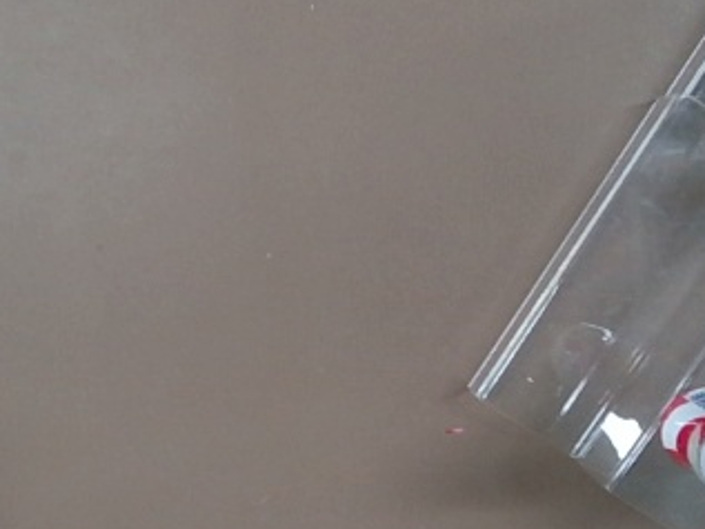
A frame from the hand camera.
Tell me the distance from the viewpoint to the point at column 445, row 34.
57.1 cm.
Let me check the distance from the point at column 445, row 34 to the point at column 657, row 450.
29.7 cm.
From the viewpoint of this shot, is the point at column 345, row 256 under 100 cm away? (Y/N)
Y.
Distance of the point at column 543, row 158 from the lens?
57.9 cm.
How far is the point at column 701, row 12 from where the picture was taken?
57.0 cm.
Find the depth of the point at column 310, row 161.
57.5 cm.
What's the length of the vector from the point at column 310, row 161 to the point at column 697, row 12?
24.9 cm.
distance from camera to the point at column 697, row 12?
57.0 cm.
